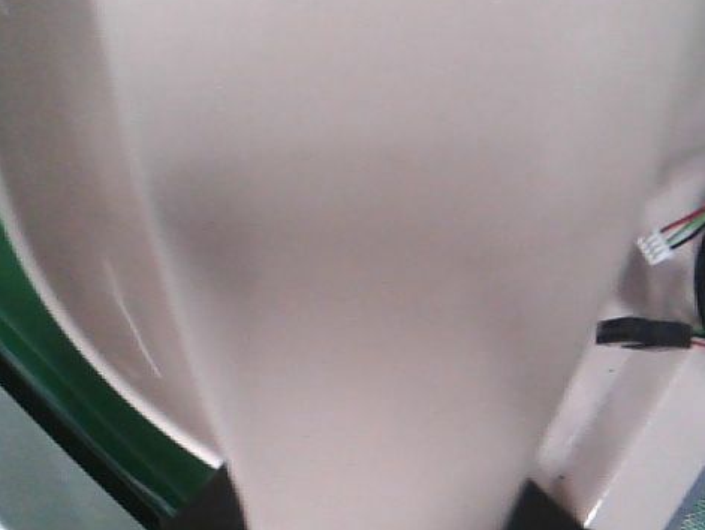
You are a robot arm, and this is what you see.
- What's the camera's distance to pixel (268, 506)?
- 84 mm.
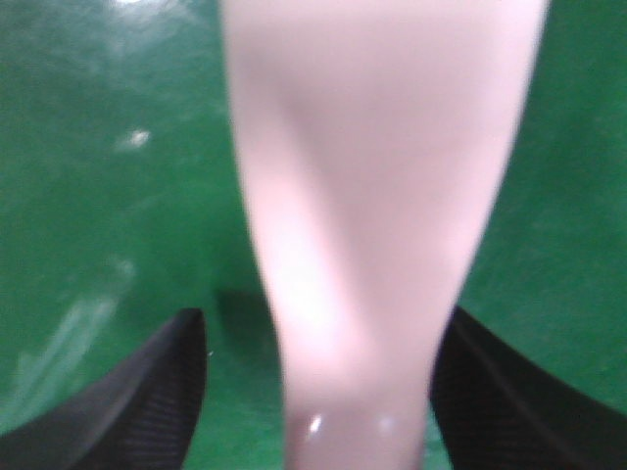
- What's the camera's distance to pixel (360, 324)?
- 90 mm.
